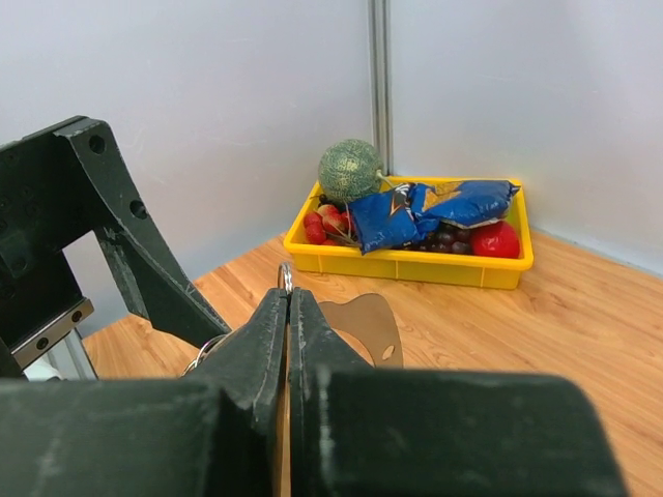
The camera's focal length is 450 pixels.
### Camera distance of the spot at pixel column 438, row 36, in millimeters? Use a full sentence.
Seen from the camera, the spot at pixel column 438, row 36 lies at a depth of 805 mm.

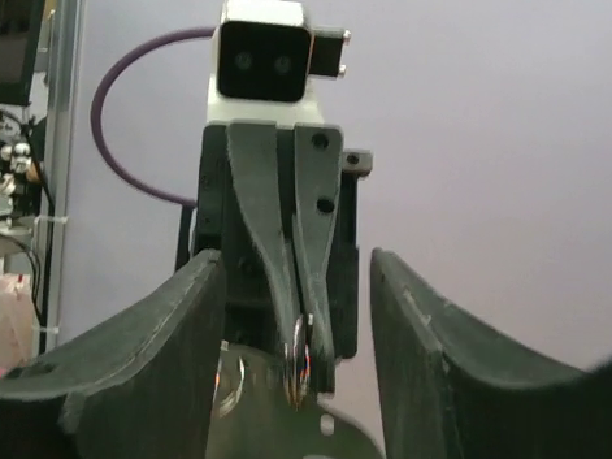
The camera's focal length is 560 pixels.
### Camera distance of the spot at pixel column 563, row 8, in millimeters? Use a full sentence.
Seen from the camera, the spot at pixel column 563, row 8 lies at a depth of 765 mm.

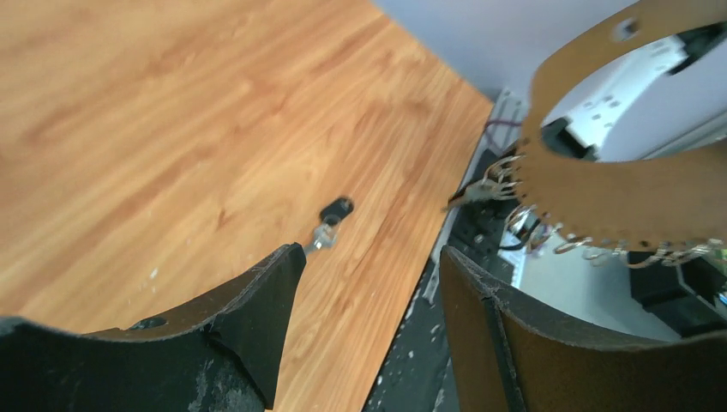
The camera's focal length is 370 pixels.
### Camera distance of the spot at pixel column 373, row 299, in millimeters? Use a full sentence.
Seen from the camera, the spot at pixel column 373, row 299 lies at a depth of 382 mm.

